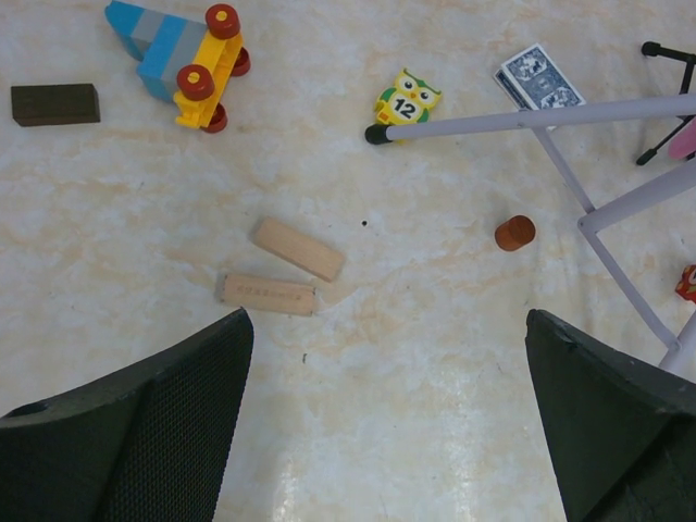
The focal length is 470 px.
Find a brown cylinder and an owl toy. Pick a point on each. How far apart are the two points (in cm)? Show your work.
Brown cylinder: pixel (514, 234), depth ~ 44.7 cm
Owl toy: pixel (406, 103), depth ~ 46.4 cm
Difference in the image plane ~ 16.6 cm
Depth difference = 46.4 - 44.7 = 1.7 cm
Distance = sqrt(difference in the image plane**2 + depth difference**2) = sqrt(16.6**2 + 1.7**2) = 16.7 cm
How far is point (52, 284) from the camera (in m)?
0.364
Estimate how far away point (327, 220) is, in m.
0.433
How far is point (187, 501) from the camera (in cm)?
10.1
